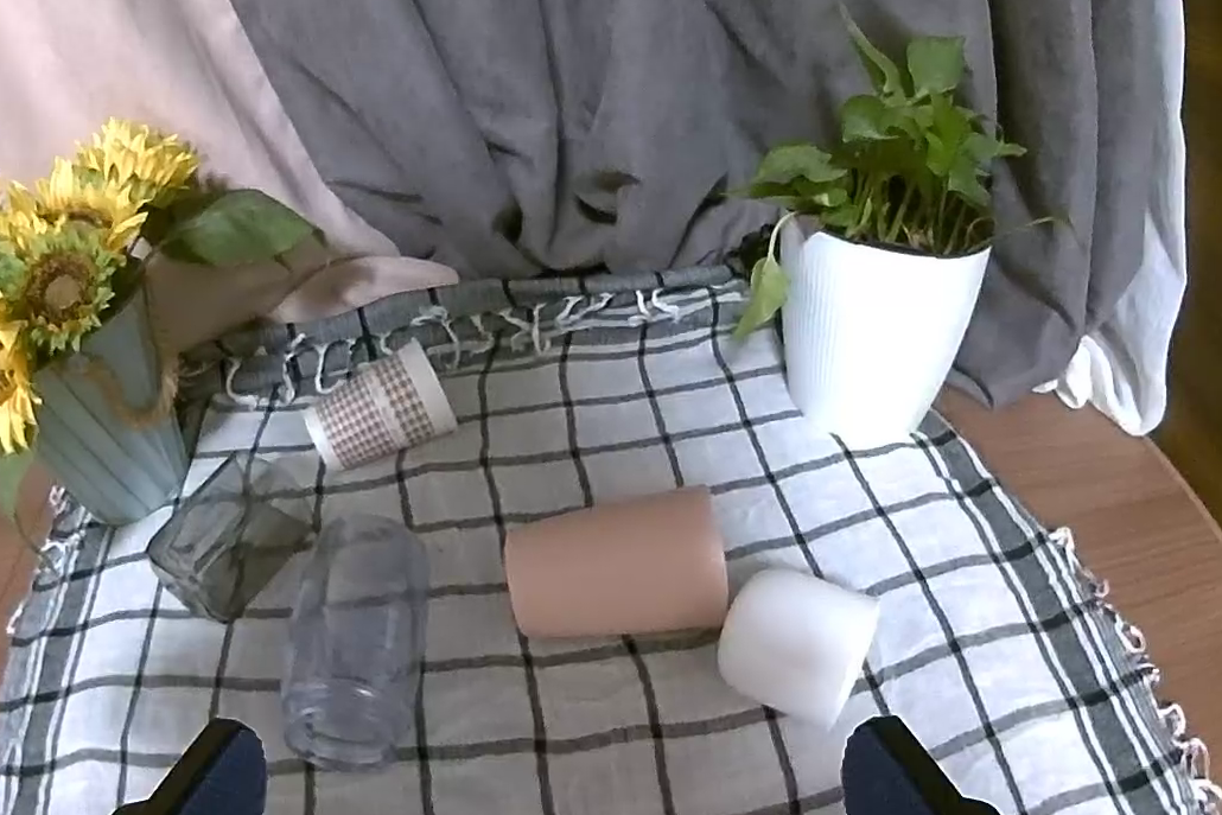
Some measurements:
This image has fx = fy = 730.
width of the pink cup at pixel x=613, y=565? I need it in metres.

Around 0.067 m.

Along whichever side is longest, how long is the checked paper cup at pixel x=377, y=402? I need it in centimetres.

Around 9.5 cm.

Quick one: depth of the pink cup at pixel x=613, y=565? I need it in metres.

Around 0.356 m.

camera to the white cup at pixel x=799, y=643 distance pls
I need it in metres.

Around 0.315 m.

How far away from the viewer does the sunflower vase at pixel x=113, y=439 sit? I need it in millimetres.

Around 442 mm.

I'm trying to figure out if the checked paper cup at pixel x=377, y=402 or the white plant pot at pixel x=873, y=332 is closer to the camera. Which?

The white plant pot.

